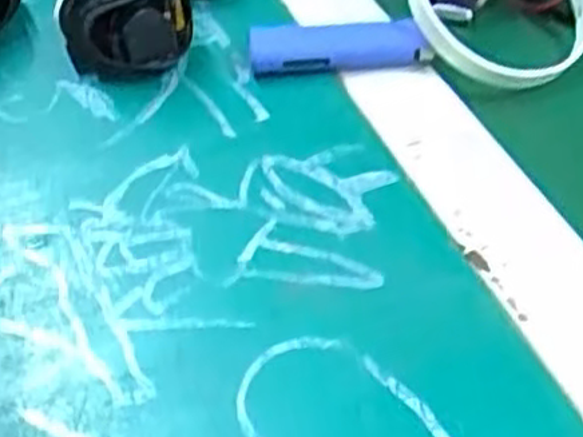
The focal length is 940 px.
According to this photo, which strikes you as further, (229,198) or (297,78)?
(297,78)

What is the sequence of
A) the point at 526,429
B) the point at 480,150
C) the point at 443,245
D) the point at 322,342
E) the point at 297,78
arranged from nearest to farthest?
1. the point at 526,429
2. the point at 322,342
3. the point at 443,245
4. the point at 480,150
5. the point at 297,78

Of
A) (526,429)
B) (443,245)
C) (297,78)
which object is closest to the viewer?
(526,429)

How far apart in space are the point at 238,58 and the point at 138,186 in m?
0.09

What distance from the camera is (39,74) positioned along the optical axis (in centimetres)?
40.4

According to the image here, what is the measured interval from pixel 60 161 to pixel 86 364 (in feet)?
0.34

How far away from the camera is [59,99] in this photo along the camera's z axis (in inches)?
15.52

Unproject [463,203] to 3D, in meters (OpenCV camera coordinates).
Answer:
(0.061, -0.005, 0.339)

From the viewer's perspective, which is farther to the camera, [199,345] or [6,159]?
[6,159]

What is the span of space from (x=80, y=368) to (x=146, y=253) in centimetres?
5.3

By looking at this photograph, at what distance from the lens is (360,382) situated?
278mm

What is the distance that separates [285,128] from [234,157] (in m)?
0.03

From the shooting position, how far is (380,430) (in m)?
0.27

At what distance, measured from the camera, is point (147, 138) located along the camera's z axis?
0.37 meters

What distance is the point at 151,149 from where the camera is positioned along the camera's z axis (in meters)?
0.36

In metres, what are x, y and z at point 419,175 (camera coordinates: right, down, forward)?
(0.047, -0.016, 0.351)

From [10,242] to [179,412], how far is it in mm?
100

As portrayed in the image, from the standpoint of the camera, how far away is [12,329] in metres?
0.30

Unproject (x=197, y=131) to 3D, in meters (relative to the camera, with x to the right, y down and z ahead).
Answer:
(-0.037, -0.034, 0.370)

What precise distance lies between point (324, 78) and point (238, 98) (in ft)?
0.12

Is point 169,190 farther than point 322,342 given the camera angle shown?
Yes

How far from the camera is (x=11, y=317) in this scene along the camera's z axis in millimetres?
301

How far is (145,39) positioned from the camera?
1.310 feet
